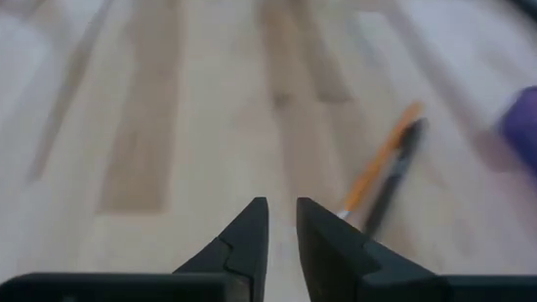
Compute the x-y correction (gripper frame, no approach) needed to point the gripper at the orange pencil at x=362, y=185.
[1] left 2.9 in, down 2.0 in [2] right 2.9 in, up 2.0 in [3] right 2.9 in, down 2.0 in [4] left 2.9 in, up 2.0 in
3
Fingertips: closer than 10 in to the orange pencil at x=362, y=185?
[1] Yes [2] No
1
